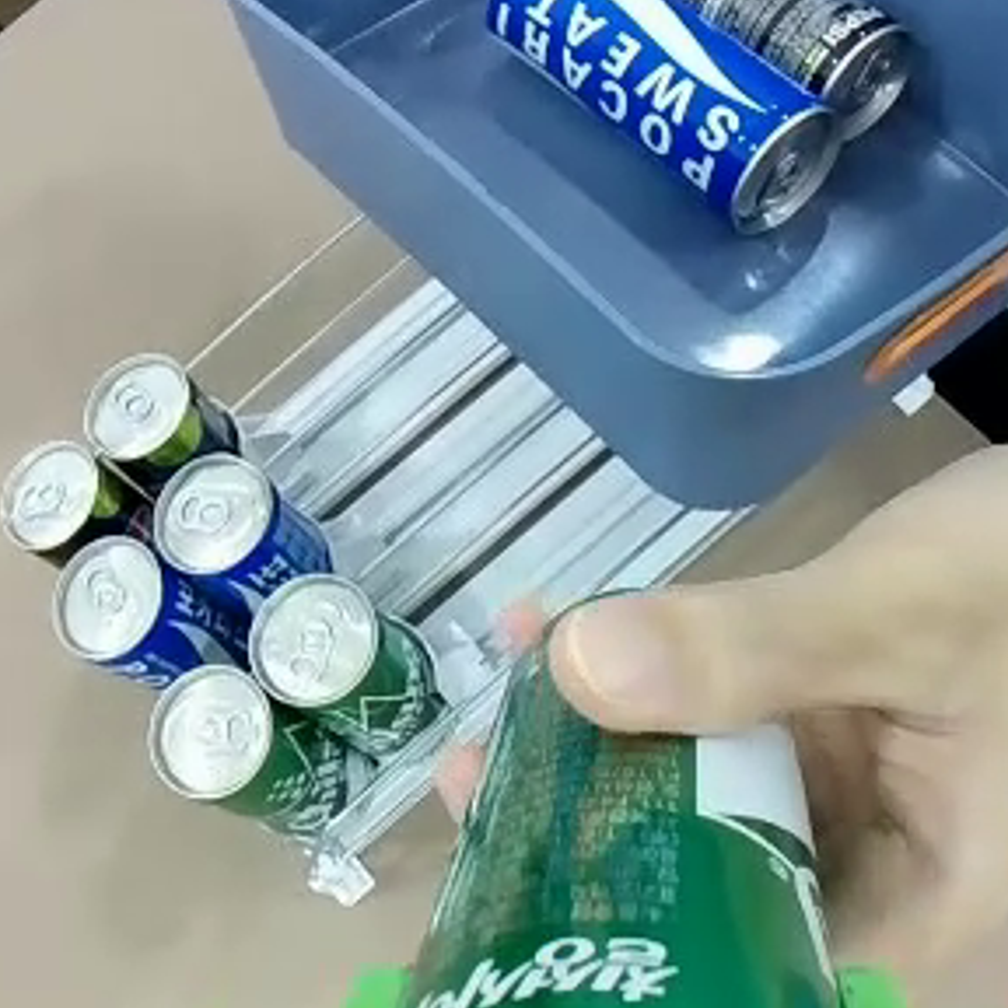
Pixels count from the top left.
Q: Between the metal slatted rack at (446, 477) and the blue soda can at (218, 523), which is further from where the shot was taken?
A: The metal slatted rack.
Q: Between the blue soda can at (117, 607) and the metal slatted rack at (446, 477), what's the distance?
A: ~197mm.
